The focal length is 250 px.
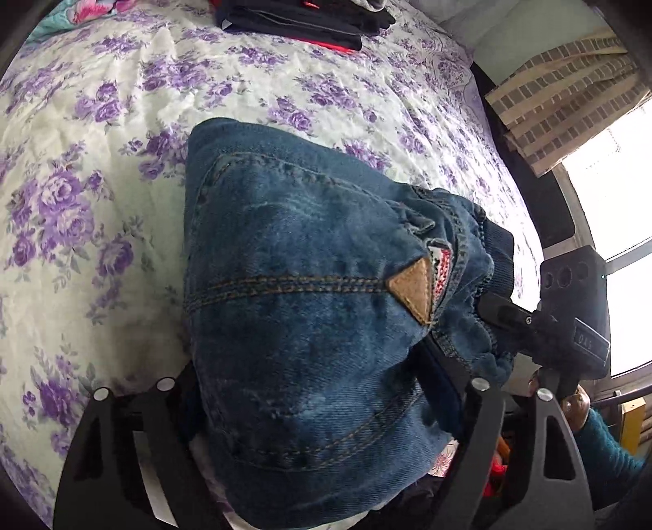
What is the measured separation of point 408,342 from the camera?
0.275 feet

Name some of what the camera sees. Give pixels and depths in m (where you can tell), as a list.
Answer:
- folded blue jeans [302, 310]: 0.070 m
- flowered bedspread [82, 171]
- curtain [570, 98]

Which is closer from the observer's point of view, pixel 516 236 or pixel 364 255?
pixel 364 255

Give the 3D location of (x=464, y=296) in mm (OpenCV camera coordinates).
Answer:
(77, 15, 119)

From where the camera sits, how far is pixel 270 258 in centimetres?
7.0

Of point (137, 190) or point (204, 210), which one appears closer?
point (204, 210)

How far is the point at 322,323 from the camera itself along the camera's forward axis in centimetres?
7.0

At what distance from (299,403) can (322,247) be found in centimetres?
4.7

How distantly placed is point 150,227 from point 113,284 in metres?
0.035

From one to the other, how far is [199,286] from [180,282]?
0.041 meters

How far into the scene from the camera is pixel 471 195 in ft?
1.053

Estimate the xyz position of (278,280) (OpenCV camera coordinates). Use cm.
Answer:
(-1.2, 0.3, 6.9)

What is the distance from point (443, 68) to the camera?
54.0cm

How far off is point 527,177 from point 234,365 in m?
1.034

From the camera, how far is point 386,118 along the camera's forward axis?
10.06 inches

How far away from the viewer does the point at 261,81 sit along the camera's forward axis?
0.176 m

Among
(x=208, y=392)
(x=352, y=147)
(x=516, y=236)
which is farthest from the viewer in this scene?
(x=516, y=236)

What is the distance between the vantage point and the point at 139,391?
0.251 ft
